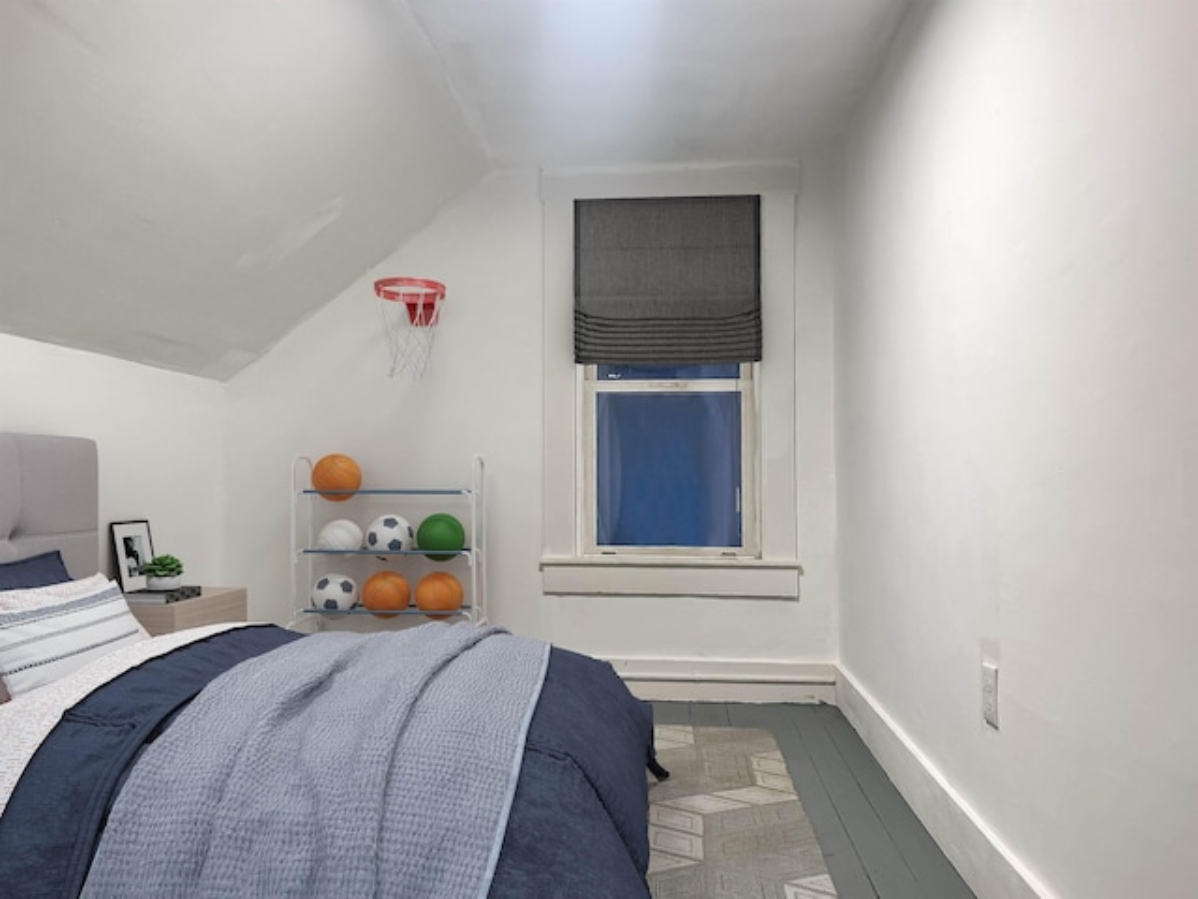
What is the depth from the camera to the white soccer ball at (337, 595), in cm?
390.0
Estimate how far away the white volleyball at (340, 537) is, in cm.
388.9
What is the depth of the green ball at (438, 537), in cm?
382.2
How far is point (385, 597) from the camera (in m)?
3.824
